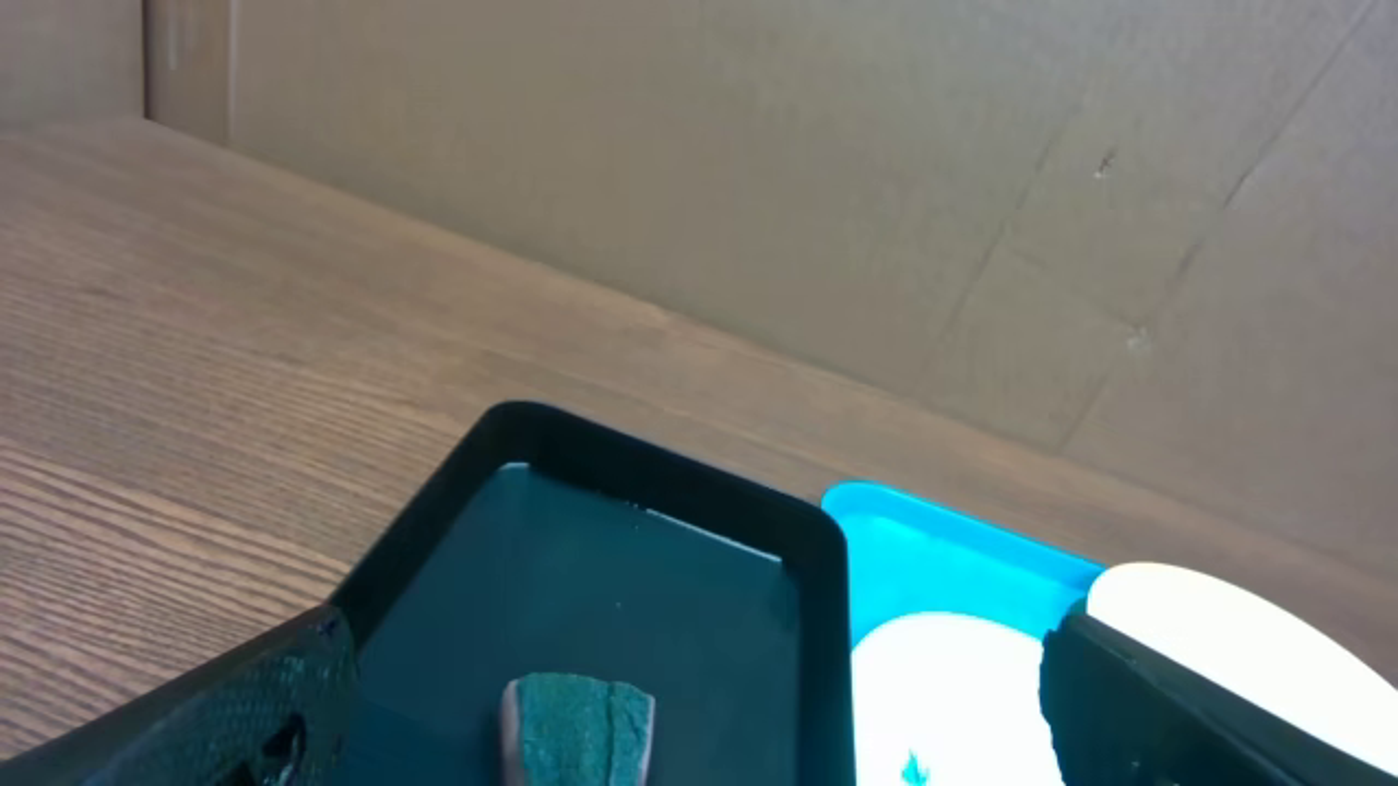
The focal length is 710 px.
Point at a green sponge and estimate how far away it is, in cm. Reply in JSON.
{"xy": [579, 732], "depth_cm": 23.1}
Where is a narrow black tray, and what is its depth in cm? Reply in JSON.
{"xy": [636, 549], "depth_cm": 34.9}
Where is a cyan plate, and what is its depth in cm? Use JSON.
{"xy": [936, 570], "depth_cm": 41.9}
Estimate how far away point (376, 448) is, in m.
0.356
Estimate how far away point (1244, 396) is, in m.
0.600
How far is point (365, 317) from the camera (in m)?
0.455
